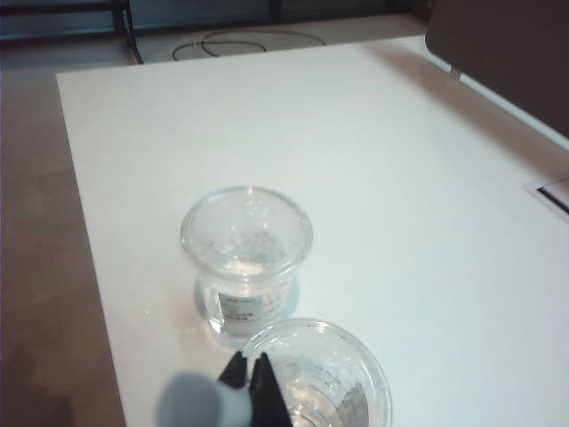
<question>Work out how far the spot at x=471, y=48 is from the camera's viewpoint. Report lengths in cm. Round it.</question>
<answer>Approximately 75 cm</answer>
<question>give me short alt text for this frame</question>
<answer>Two transparent cups on a white table, seen from a gripper camera.</answer>
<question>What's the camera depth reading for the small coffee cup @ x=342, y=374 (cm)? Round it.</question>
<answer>Approximately 23 cm</answer>
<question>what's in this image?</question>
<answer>Two clear cups stand on a white table, with part of a gripper visible at the bottom edge.</answer>
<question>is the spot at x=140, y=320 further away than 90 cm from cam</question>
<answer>No</answer>
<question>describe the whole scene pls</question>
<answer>A white tabletop fills most of the view, with two clear cups near the gripper at the bottom; the one farther from the gripper has a label on it. A dark panel stands at the upper right of the table. Behind the table there's a cable on the floor and a black frame.</answer>
